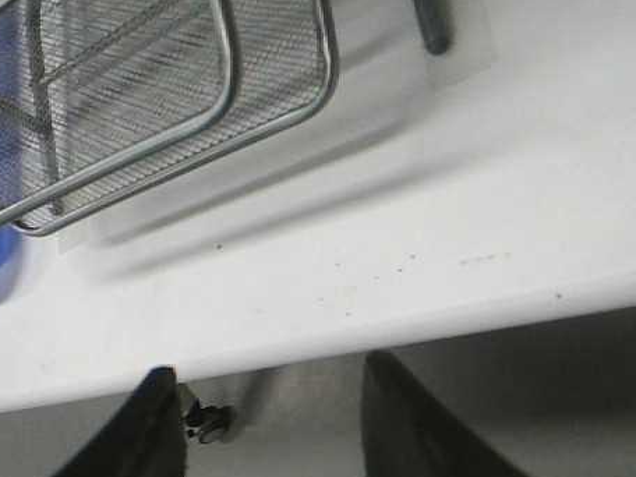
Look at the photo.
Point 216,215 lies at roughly 367 millimetres from the camera.
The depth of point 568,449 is 992 millimetres.
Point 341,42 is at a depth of 331 millimetres.
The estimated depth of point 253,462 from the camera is 1346 millimetres.
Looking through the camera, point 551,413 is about 1012 millimetres away.
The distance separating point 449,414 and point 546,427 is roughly 1003 millimetres.
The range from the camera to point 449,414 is 91 millimetres.
